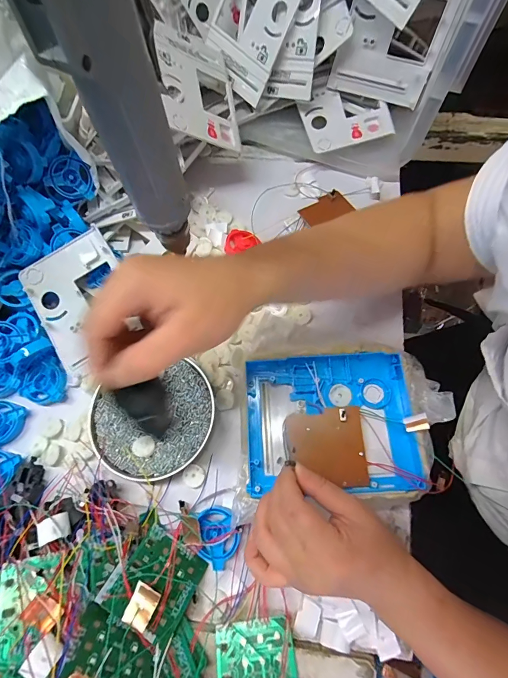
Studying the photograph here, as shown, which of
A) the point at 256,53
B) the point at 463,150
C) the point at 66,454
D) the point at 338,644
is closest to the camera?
the point at 338,644

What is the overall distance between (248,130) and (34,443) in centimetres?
50.5

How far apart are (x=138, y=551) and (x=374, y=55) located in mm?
624

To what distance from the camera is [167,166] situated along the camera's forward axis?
187 mm

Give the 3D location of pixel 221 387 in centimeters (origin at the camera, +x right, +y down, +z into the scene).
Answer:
(-3.7, 5.6, 39.8)

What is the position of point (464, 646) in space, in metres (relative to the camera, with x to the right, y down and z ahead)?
(0.154, 0.225, 0.254)

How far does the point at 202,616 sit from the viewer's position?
327 millimetres

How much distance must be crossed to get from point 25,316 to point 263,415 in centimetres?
31.6

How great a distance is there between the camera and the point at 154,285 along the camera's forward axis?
204 mm

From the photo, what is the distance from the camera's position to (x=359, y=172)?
48.9 centimetres

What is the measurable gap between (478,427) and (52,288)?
1.635 feet

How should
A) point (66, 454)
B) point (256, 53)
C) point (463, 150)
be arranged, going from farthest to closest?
point (463, 150), point (256, 53), point (66, 454)

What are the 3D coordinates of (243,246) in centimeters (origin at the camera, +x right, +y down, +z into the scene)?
(-1.4, -11.7, 44.0)

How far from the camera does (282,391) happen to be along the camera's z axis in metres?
0.37

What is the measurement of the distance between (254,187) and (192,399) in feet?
1.09

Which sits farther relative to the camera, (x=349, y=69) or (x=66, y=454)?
(x=349, y=69)

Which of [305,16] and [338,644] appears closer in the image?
[338,644]

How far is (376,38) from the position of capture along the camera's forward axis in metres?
0.42

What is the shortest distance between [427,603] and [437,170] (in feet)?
1.86

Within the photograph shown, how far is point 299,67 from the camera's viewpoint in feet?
1.46

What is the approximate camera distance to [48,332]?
1.350ft

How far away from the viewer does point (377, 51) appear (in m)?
0.43

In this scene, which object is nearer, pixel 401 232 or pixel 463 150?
pixel 401 232
